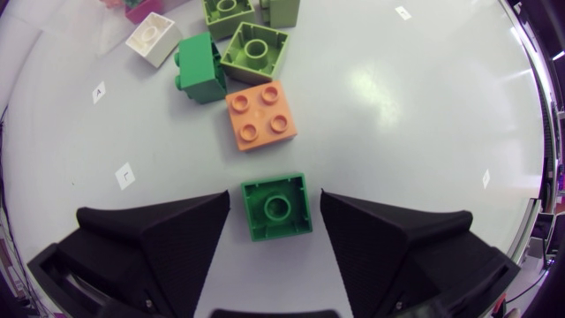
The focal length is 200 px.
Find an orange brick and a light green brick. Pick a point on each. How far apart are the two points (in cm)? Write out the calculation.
Orange brick: at (261, 116), depth ≈ 10.3 cm
Light green brick: at (254, 51), depth ≈ 11.4 cm
Difference in the image plane ≈ 4.3 cm
Depth difference = 11.4 − 10.3 = 1.1 cm
Distance = √(difference in the image plane² + depth difference²) = √(4.3² + 1.1²) = 4.4 cm
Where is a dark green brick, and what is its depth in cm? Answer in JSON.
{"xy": [201, 66], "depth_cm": 9.3}
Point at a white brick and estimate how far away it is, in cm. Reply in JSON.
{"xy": [154, 38], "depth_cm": 10.6}
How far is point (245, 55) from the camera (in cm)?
10.6
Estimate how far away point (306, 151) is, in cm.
12.1
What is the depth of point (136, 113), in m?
0.123
